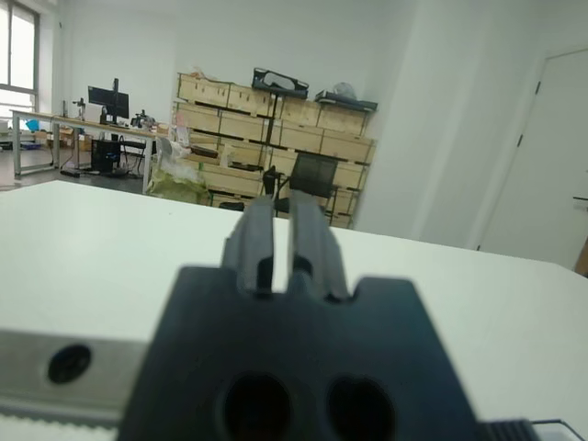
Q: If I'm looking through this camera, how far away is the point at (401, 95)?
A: 236.9 cm
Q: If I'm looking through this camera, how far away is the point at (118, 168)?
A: 398.7 cm
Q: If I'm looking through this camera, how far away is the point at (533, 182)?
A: 202.4 cm
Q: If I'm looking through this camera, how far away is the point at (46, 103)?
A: 406.4 cm
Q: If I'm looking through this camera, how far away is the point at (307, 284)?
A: 6.6 cm
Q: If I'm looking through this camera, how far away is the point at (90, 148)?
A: 401.4 cm
